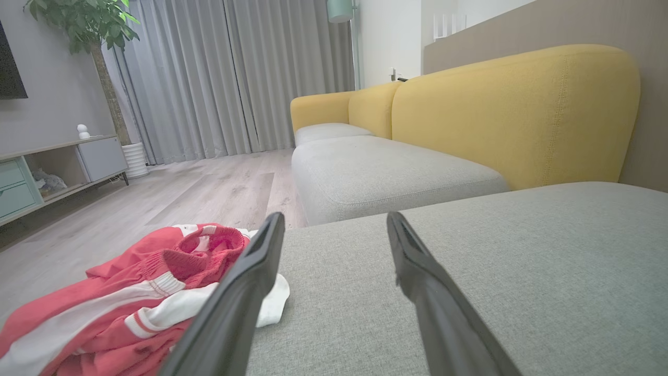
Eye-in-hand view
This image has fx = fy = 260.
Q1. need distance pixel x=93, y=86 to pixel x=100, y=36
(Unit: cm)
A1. It's about 52.5 cm.

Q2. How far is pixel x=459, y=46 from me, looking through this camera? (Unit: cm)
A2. Roughly 139.7 cm from the viewpoint.

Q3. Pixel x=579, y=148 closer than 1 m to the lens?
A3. Yes

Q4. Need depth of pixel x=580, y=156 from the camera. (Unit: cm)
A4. Its depth is about 67.4 cm.

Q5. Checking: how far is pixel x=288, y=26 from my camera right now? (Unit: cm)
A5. It's roughly 323.3 cm from the lens.

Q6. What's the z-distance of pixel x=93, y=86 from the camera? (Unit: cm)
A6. Looks like 260.5 cm.

